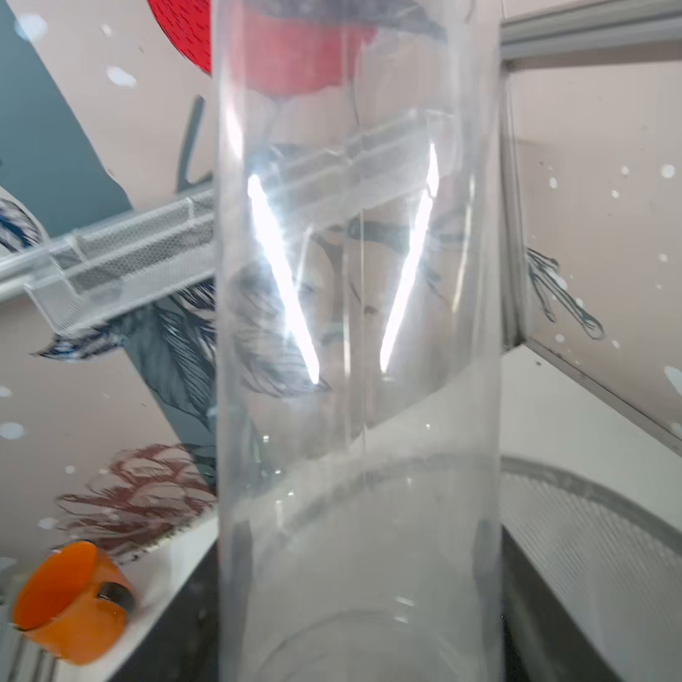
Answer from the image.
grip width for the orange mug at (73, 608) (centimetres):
11.4
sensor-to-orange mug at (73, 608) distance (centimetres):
42.2
